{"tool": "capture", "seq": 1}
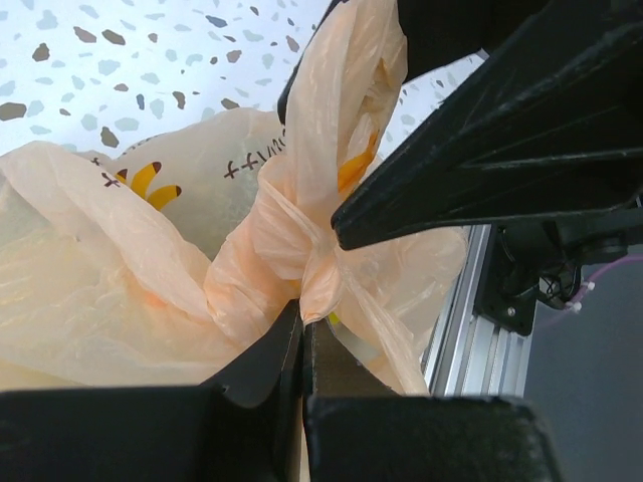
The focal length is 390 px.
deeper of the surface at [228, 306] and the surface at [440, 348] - The surface at [440, 348].
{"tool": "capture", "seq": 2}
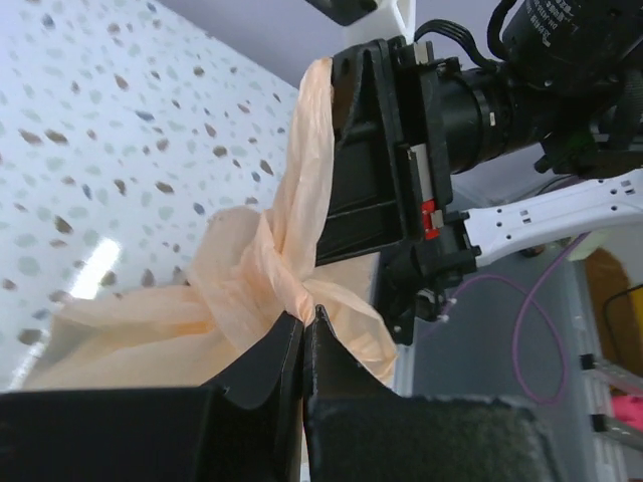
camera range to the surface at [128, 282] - 40.1 centimeters.
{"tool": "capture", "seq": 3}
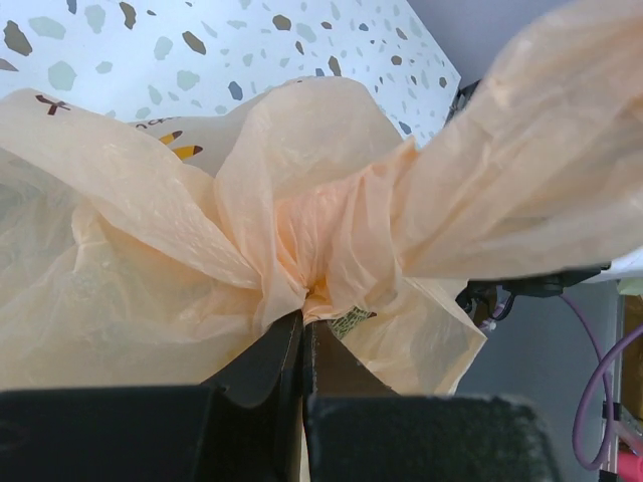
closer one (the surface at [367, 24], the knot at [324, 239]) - The knot at [324, 239].
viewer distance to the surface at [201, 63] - 30.5 centimeters.
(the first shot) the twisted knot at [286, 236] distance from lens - 13.0 centimeters.
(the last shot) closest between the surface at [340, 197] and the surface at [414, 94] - The surface at [340, 197].
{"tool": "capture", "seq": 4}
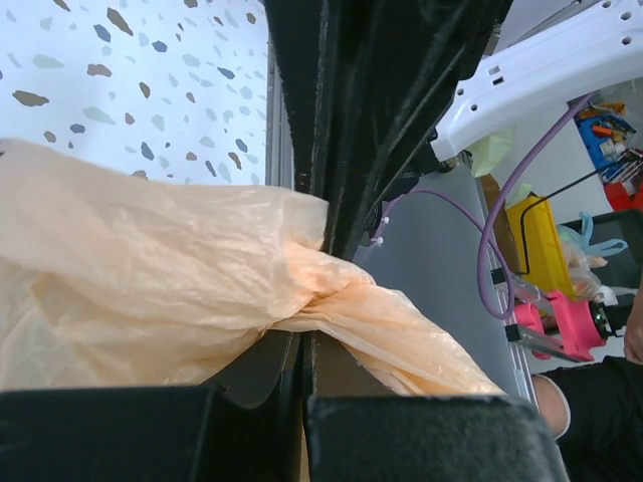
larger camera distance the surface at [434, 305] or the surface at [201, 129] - The surface at [434, 305].
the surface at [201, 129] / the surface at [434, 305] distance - 39.3 centimeters.
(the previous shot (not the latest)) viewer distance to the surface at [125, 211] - 13.2 centimeters.
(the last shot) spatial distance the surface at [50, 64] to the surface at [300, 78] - 28.6 centimeters.
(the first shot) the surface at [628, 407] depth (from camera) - 44.4 centimeters.
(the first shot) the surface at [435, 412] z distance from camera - 3.3 centimeters.
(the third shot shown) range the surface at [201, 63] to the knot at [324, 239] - 24.6 centimeters.
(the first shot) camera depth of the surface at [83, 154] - 31.1 centimeters.
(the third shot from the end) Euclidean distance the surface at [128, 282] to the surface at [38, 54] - 29.2 centimeters.
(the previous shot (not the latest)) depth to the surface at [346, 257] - 12.5 centimeters.
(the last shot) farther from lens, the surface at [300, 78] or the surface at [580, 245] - The surface at [580, 245].
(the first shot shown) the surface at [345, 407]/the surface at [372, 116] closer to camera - The surface at [345, 407].
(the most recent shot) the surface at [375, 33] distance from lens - 8.1 centimeters.
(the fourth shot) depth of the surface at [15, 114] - 25.2 centimeters.
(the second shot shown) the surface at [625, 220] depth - 42.4 centimeters.
